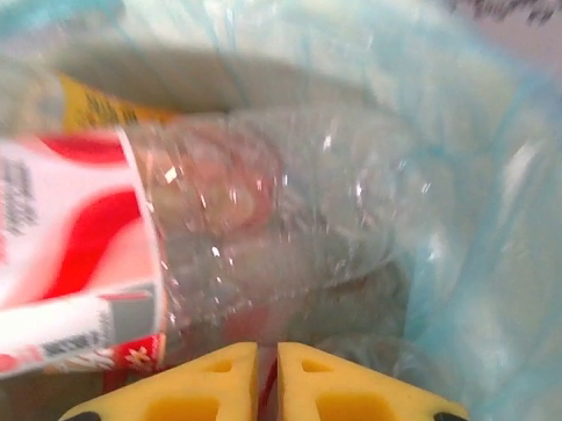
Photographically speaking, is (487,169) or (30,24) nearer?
(487,169)

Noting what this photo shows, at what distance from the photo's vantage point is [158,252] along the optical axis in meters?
0.123

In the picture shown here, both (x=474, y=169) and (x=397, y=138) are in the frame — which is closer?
(x=474, y=169)

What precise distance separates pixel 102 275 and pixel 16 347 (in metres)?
0.028

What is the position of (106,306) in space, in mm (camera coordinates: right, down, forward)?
(-45, 25, 118)

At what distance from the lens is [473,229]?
0.511 ft

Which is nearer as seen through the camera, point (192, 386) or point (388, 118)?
point (192, 386)

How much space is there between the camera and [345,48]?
17.2 cm

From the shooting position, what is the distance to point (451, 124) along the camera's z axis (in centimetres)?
16.1

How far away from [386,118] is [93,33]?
13.4 centimetres

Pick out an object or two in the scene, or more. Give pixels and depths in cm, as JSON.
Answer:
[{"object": "teal liner", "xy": [545, 256], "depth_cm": 12.4}, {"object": "red-label bottle", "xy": [114, 245], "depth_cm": 11.7}]

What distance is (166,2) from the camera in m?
0.186

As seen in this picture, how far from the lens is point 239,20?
0.606ft

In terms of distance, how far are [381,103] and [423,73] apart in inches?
1.13

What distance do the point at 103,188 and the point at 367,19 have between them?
0.103 metres

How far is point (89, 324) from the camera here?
0.119 metres

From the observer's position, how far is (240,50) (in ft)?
0.662

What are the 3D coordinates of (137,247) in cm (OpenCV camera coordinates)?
(-3.8, 1.0, 11.9)
